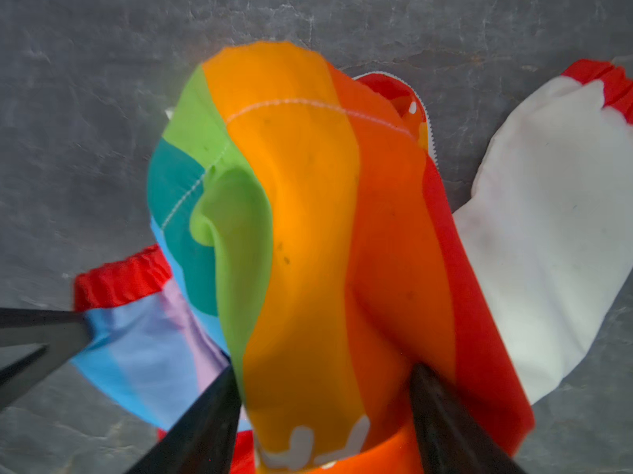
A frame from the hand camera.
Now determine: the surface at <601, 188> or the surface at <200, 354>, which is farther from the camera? surface at <601, 188>
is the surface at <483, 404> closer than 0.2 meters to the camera Yes.
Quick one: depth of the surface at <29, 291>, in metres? 0.289
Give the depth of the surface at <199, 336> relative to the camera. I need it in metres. 0.148
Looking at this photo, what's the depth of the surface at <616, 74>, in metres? 0.181
